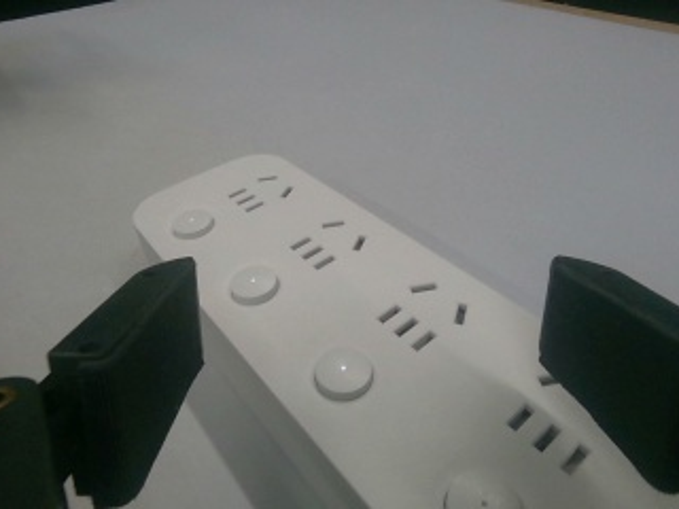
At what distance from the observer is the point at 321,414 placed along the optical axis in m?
0.109

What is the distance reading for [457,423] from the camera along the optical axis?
10.6cm

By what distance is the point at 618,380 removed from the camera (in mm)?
76

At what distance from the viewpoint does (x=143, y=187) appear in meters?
0.242

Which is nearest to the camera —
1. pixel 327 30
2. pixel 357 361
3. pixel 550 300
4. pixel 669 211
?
pixel 550 300

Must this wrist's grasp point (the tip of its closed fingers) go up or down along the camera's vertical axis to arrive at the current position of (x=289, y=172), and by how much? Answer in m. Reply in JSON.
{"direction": "up", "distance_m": 0.040}

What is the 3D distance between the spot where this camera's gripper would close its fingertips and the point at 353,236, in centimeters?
4.5

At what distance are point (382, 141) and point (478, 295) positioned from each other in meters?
0.158

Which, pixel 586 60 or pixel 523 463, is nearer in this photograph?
pixel 523 463

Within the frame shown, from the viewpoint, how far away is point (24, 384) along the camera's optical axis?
5.9 cm

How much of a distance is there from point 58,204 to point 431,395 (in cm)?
21.5

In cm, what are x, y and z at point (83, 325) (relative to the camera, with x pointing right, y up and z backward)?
(-3.8, -1.1, -6.8)

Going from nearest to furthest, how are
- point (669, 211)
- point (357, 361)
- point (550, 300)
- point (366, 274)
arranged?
1. point (550, 300)
2. point (357, 361)
3. point (366, 274)
4. point (669, 211)

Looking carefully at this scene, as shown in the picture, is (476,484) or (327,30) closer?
(476,484)

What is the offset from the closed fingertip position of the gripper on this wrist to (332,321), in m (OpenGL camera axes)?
(-0.007, -0.012, -0.017)

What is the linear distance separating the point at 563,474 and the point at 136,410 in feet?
0.280

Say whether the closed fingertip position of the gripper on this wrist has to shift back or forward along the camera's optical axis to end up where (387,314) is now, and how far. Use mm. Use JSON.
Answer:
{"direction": "forward", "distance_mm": 18}

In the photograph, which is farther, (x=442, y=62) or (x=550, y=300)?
(x=442, y=62)

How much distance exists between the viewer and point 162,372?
74mm

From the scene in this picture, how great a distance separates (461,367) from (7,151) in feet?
0.994

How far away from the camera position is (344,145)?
0.268 m

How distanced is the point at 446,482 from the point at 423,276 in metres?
0.060

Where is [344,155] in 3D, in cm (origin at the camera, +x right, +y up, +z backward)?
(0.3, 5.5, -25.9)

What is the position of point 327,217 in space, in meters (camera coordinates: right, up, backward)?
(-0.004, 0.013, -0.165)

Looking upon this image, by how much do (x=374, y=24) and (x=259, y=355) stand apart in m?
0.407

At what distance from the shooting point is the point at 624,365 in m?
0.074

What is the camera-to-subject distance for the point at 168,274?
0.275ft
